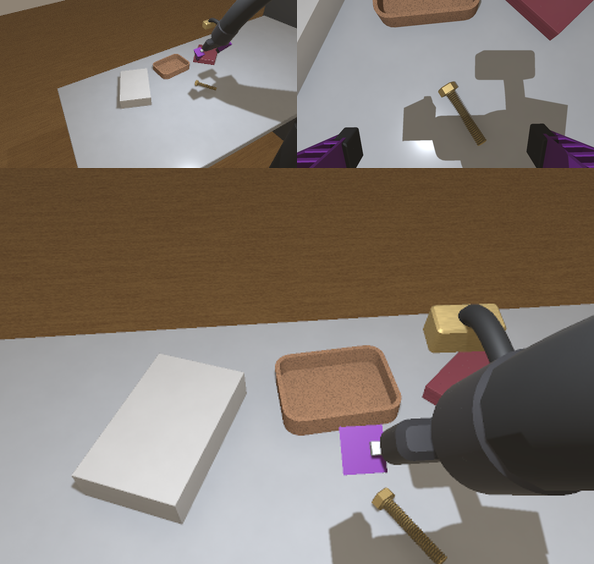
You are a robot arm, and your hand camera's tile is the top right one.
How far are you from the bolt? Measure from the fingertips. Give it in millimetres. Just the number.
178
